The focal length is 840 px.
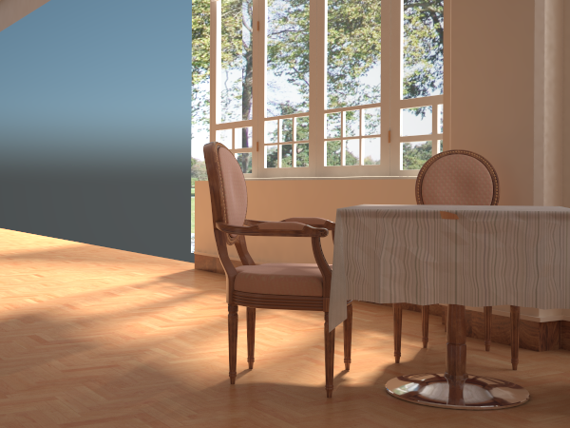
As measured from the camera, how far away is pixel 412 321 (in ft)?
15.8

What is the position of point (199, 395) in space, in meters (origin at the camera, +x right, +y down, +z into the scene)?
(-0.31, 0.65, 3.04)

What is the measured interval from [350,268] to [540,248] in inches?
23.7

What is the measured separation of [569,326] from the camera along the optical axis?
13.2 ft

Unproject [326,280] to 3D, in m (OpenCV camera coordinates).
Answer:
(0.15, 0.23, 3.02)

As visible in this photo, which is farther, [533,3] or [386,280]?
[533,3]

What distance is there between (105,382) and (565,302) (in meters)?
1.67

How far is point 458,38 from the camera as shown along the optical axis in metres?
4.35

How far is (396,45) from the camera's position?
18.1ft

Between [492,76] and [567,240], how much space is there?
1.65m

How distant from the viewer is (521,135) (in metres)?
4.03

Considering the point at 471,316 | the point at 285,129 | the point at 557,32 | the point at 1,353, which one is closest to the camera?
the point at 1,353

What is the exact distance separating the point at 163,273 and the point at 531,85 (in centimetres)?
407

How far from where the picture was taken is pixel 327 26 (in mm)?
6157

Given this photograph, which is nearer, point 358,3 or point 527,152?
point 527,152

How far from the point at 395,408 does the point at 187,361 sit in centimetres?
105

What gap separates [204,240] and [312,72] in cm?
196

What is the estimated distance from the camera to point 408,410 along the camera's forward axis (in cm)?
289

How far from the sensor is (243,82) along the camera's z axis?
7180mm

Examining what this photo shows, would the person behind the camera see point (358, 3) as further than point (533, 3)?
Yes

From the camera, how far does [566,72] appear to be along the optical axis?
3.99m

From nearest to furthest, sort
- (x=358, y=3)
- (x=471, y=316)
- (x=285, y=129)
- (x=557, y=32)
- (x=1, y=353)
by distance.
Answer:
(x=1, y=353) → (x=557, y=32) → (x=471, y=316) → (x=358, y=3) → (x=285, y=129)

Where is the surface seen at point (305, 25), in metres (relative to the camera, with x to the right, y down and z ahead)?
(0.15, -1.43, 6.39)
